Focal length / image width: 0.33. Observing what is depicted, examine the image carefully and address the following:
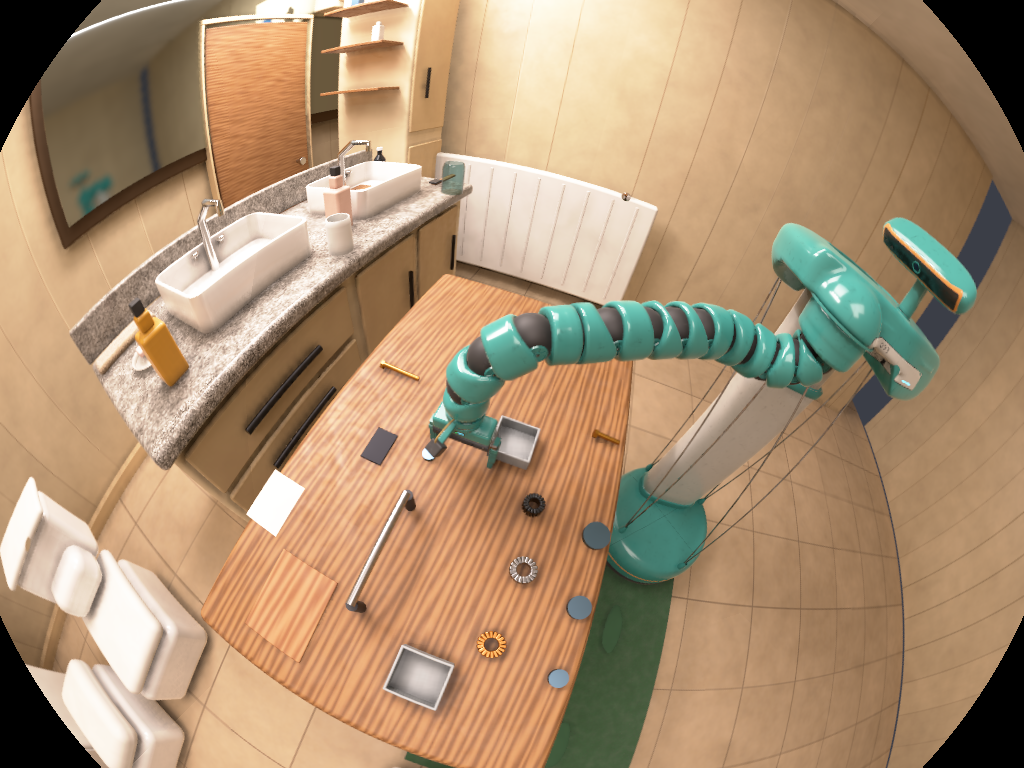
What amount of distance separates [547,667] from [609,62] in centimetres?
260.5

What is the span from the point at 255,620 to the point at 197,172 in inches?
80.20

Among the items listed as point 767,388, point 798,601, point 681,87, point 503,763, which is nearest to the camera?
point 503,763

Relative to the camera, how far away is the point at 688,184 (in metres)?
1.711

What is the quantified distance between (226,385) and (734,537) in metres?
2.226

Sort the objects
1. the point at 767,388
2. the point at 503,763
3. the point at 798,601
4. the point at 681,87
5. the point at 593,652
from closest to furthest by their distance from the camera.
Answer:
the point at 503,763 → the point at 767,388 → the point at 593,652 → the point at 798,601 → the point at 681,87

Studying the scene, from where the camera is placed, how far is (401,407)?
0.745m

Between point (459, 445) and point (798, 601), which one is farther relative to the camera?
point (798, 601)

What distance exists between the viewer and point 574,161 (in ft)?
6.116

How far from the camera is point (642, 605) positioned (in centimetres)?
117.8

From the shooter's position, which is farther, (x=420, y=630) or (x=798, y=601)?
(x=798, y=601)

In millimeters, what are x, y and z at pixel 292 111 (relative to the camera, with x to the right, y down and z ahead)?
(-1348, -1674, 1282)

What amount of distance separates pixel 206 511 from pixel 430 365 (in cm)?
145.1

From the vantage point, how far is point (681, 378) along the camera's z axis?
2193mm

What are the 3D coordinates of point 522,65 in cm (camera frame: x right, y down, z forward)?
(6.6, -199.8, 145.8)

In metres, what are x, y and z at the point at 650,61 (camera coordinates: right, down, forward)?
(0.814, -1.894, 1.222)

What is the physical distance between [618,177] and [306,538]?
7.792 feet

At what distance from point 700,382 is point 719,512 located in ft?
3.310

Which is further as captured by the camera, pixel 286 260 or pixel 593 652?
pixel 593 652

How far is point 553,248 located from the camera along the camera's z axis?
2.186 meters

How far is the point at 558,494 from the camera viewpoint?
2.184ft

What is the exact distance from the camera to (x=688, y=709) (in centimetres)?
83.8

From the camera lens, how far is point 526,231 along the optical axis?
2.154 meters
